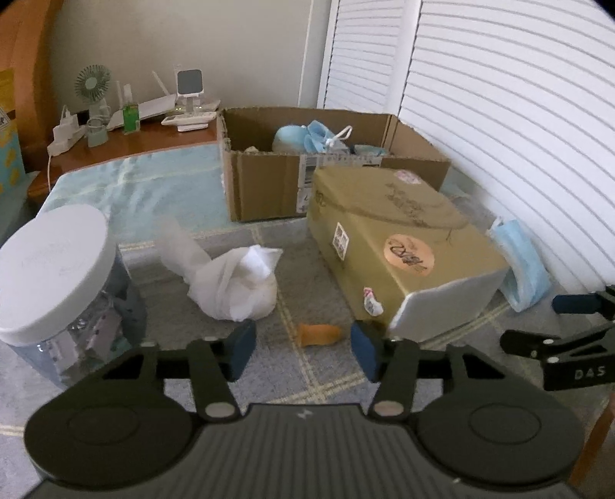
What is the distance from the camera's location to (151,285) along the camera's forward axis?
0.625ft

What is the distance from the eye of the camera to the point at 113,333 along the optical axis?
13.3cm

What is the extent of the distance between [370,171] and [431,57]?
0.353 m

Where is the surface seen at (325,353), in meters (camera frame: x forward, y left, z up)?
(0.167, -0.013, -0.058)

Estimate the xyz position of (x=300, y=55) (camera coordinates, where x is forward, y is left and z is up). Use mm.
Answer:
(779, 15, 668)

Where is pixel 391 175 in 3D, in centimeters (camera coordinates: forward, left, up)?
(21.9, -7.0, 6.7)

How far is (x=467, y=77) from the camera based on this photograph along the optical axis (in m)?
0.318

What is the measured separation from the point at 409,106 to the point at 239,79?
588 millimetres

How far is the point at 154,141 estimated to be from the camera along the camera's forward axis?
54.0 centimetres

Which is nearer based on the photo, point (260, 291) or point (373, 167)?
point (260, 291)

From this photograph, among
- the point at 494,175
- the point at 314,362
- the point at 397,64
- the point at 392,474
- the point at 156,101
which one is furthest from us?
the point at 156,101

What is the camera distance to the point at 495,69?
0.267 meters

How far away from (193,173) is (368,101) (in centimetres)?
51.1

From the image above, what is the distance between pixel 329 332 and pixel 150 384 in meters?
0.118

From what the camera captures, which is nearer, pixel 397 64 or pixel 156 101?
pixel 397 64

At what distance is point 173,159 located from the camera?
0.341m

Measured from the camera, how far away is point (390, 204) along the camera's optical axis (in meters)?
0.183

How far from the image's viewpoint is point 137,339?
152 mm

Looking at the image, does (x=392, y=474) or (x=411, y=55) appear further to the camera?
(x=411, y=55)

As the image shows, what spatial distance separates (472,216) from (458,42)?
29.2 cm

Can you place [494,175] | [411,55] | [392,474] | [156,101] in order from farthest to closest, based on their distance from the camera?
[156,101] > [411,55] > [494,175] > [392,474]

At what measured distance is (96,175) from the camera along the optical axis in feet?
0.999

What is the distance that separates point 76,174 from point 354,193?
39.2 centimetres
